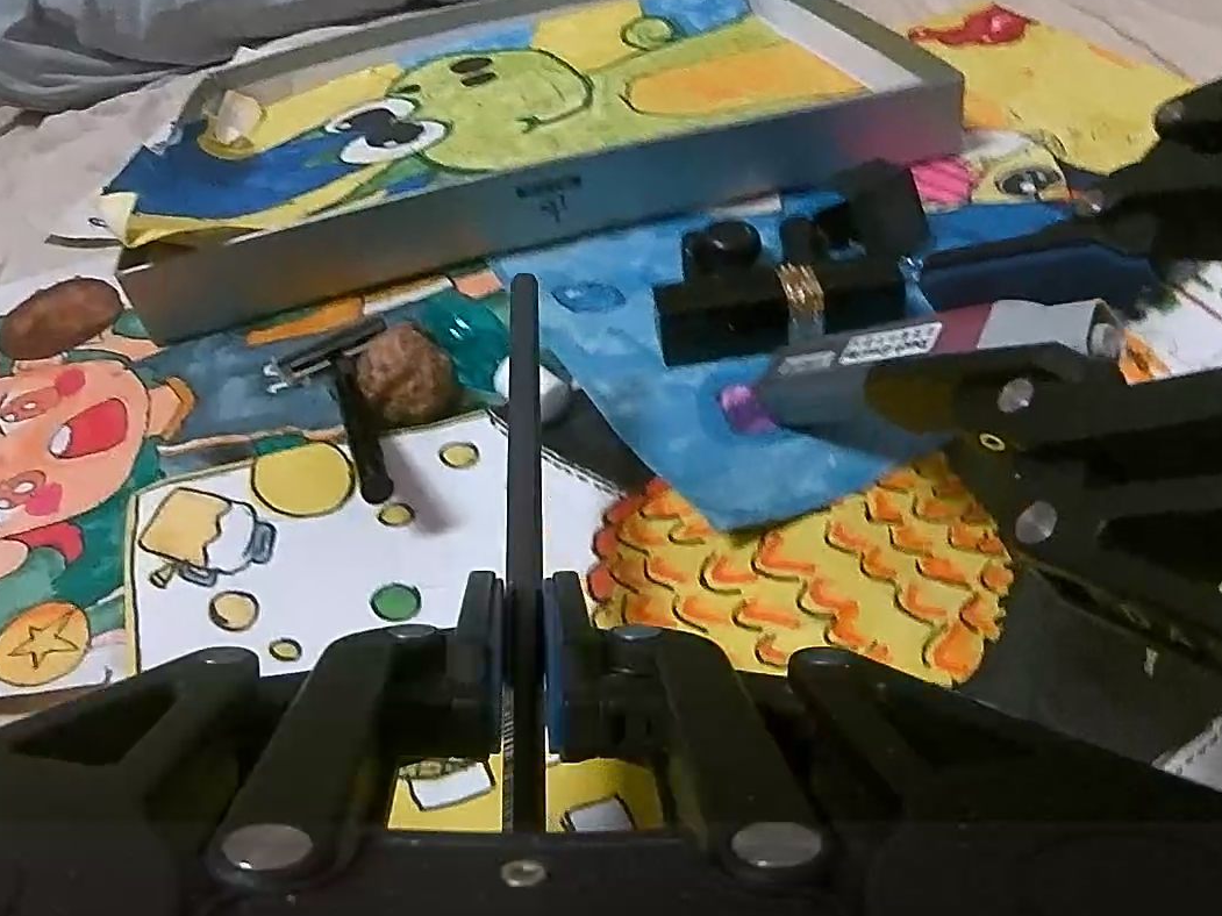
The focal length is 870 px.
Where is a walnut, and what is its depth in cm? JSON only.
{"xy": [407, 374], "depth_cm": 25.5}
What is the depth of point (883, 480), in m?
0.214
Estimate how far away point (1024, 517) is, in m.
0.111
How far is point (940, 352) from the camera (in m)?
0.154
